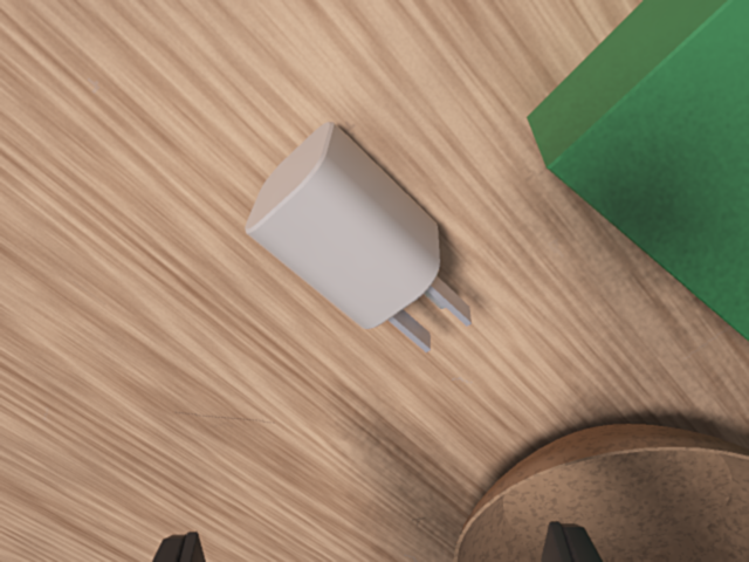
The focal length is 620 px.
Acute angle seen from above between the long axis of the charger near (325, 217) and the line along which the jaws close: 47 degrees
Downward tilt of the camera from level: 54 degrees
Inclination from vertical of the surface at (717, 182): 90 degrees
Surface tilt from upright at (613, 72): 0 degrees
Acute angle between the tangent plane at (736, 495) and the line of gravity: 47 degrees
